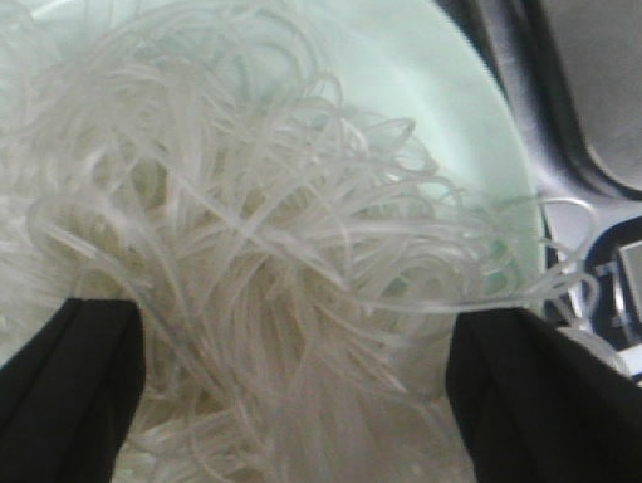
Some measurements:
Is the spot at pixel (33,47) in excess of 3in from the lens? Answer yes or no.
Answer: Yes
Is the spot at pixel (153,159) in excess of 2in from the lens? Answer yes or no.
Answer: Yes
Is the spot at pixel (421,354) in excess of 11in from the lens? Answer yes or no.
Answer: No
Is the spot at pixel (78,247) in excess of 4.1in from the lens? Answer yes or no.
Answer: Yes
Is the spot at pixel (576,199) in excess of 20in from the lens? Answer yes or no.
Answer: No
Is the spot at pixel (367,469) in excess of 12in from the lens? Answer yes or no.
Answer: No
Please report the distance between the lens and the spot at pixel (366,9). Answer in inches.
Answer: 6.5in
